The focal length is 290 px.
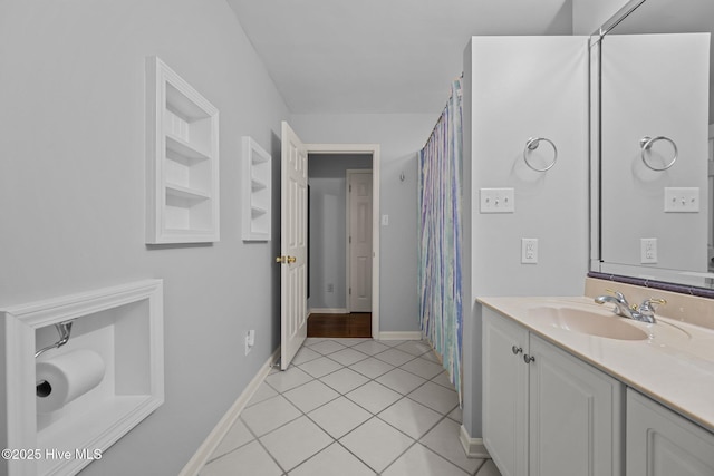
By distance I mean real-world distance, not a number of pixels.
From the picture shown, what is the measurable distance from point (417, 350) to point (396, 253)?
1015 millimetres

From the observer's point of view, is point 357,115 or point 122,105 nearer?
point 122,105

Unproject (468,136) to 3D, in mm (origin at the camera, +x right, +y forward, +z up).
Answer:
(588, 1545, 538)

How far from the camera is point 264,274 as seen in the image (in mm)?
2352

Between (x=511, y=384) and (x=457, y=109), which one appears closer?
(x=511, y=384)

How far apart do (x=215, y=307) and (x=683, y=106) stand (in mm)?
2223

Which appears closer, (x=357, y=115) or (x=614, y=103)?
(x=614, y=103)

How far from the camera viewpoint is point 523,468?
1.04 m

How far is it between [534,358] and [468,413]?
735mm

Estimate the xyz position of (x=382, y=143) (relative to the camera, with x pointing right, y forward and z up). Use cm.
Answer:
(27, 319, 104)

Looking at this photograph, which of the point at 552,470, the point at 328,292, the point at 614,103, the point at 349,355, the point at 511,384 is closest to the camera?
the point at 552,470

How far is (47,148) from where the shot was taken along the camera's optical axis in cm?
71

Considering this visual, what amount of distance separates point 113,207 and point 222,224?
719mm

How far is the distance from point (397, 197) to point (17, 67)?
9.30 feet

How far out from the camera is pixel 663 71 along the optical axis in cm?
118

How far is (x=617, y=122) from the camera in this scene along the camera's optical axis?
1.36 metres

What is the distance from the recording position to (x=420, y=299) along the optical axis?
10.3ft

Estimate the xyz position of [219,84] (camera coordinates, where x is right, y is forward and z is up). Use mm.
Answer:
(-748, 1583, 836)

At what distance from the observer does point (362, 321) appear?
386 cm

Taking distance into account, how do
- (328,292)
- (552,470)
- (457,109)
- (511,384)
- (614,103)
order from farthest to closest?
(328,292)
(457,109)
(614,103)
(511,384)
(552,470)

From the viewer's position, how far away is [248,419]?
176 cm

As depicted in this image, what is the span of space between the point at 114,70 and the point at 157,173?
0.32 m

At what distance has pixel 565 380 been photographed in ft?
2.80
